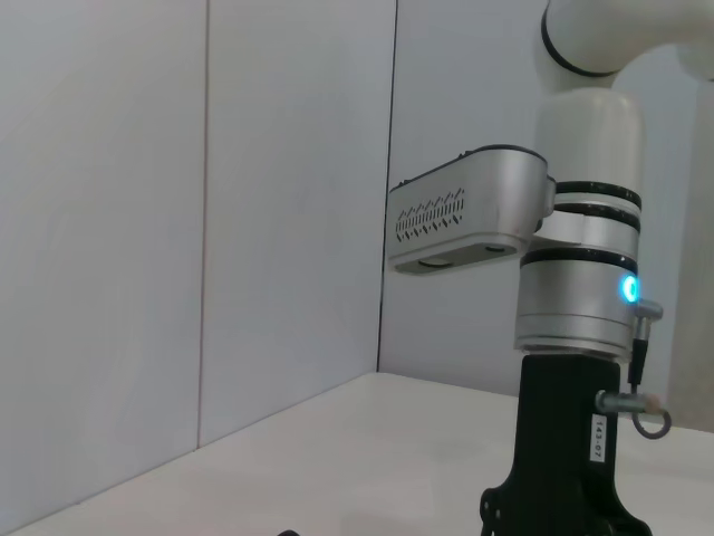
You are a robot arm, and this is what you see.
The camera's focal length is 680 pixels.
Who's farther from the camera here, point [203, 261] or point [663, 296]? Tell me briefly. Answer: Out of point [203, 261] and point [663, 296], the one further from the camera is point [663, 296].
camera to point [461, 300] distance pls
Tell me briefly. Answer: Point [461, 300] is at a depth of 92.6 cm.
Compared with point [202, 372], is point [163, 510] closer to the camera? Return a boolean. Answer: true
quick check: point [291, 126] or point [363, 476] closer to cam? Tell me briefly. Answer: Of point [291, 126] and point [363, 476], nearest the camera position is point [363, 476].
